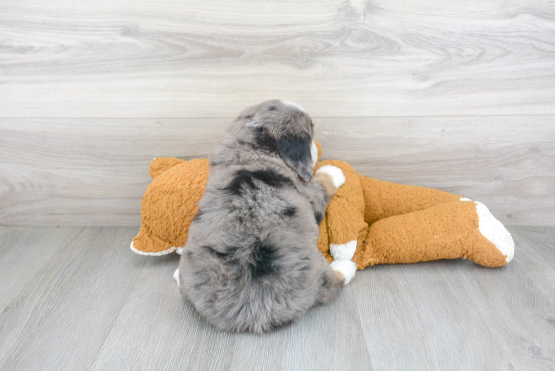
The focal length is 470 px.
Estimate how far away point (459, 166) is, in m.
0.69
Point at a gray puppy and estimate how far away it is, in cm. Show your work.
Position in the image: (263, 225)
Opposite edges: (246, 331), (281, 101)
Size in the image = sqrt((281 - 246)^2 + (331 - 101)^2) = 233 px
Physical size ≈ 25.8 cm
Depth = focal length * physical size / size in the image = 470 * 25.8 / 233 = 52.0 cm
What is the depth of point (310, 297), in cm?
51.1
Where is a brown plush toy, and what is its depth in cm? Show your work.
Position in the image: (343, 222)
Opposite edges: (142, 203), (510, 237)
Size in the image = sqrt((510 - 142)^2 + (237 - 203)^2) = 370 px
Physical size ≈ 48.1 cm
Depth = focal length * physical size / size in the image = 470 * 48.1 / 370 = 61.1 cm
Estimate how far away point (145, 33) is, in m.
0.64
